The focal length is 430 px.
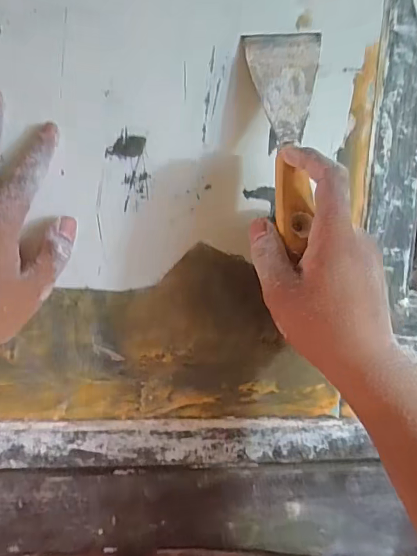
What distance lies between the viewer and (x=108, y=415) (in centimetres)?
33.4

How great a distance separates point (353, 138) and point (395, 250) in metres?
0.098

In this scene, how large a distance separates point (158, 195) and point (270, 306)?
119mm

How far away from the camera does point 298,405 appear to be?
35.6 cm

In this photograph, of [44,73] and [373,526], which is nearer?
[44,73]

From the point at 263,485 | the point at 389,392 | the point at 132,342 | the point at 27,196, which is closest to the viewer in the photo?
the point at 389,392

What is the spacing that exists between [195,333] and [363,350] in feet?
0.417

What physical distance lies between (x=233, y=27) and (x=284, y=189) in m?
0.130

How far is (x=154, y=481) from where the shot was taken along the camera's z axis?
35.9cm

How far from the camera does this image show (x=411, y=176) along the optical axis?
13.97 inches

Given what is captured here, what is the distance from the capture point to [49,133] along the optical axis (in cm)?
29.5

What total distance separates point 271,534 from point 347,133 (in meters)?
0.342

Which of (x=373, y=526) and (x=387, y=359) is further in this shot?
(x=373, y=526)

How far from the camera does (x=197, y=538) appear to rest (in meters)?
0.370

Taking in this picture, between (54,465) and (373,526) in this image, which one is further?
(373,526)

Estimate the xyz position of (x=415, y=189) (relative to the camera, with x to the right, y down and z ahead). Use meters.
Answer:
(0.171, -0.073, 0.356)

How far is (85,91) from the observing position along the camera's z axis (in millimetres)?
307

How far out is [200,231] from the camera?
329mm

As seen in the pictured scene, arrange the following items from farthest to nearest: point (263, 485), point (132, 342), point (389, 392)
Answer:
1. point (263, 485)
2. point (132, 342)
3. point (389, 392)

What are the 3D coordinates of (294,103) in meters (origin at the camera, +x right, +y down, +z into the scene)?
(0.062, -0.125, 0.310)

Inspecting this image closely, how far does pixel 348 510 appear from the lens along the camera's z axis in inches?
15.30

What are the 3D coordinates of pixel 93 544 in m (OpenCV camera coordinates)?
(-0.093, 0.215, 0.349)

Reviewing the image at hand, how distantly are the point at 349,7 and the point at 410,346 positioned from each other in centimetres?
27.5
